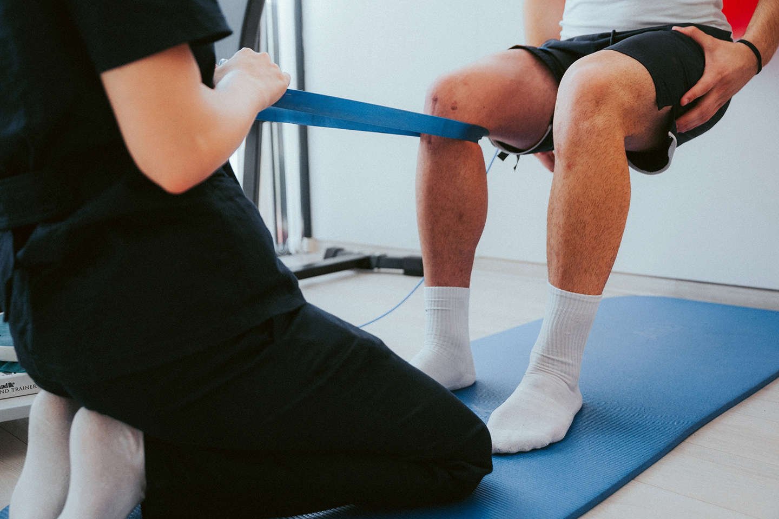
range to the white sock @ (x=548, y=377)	110 centimeters.
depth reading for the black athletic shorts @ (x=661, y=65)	113 centimeters.
